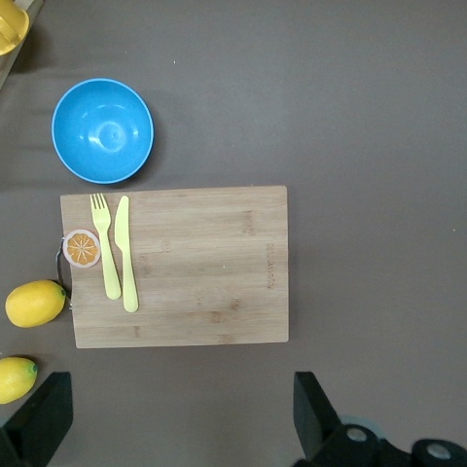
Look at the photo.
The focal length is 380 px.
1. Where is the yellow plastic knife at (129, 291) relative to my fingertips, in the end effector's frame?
It's 4.2 inches left, 2.1 inches down and 15.6 inches forward.
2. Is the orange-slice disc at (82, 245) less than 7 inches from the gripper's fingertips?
No
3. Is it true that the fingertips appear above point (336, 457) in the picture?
Yes.
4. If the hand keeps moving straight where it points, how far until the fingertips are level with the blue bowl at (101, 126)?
About 15.1 inches along the axis.
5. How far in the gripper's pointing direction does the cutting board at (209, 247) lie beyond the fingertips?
15.5 inches from the fingertips.
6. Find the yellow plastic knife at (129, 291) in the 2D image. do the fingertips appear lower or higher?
In the 2D image, the fingertips appear lower than the yellow plastic knife at (129, 291).
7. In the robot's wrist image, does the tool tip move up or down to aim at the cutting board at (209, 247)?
Up, in the image.
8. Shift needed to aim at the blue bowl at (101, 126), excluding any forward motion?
Shift it 5.5 inches left and 7.3 inches up.
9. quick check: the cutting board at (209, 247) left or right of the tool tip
My answer: right.
